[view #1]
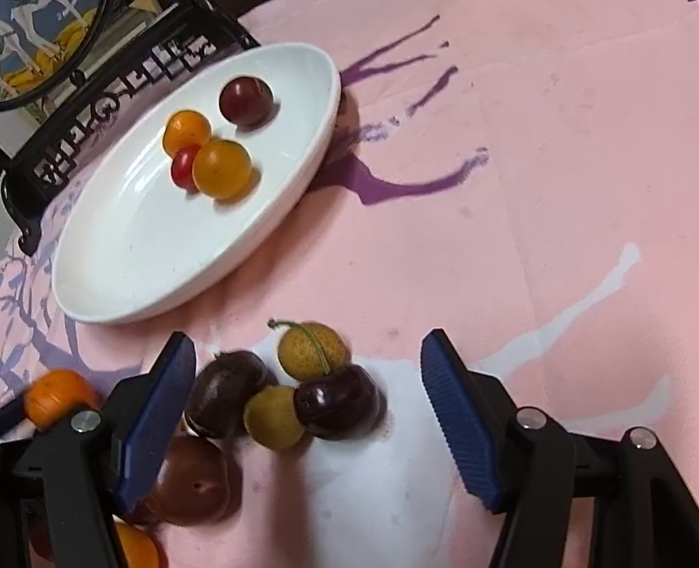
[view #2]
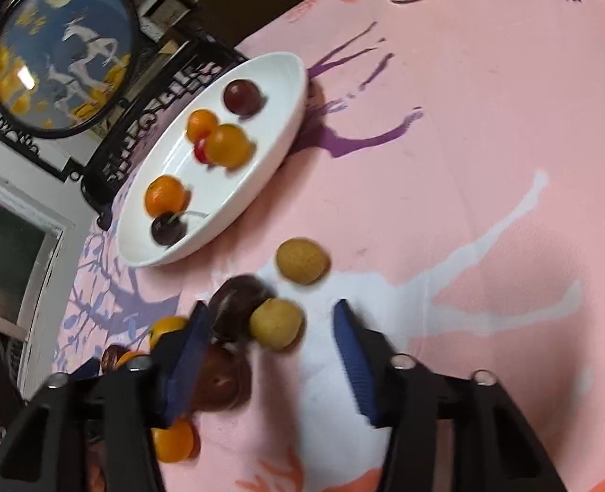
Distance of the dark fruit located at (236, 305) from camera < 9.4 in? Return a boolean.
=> True
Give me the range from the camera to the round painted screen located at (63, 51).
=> ~10.3 in.
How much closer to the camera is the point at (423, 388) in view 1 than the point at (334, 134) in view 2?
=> 1.8 in.
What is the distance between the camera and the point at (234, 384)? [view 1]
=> ~5.9 in.
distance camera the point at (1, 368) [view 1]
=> ~12.1 in.
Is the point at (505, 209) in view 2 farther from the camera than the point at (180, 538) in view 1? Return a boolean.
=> False
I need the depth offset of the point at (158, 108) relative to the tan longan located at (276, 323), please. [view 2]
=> ~10.9 in.
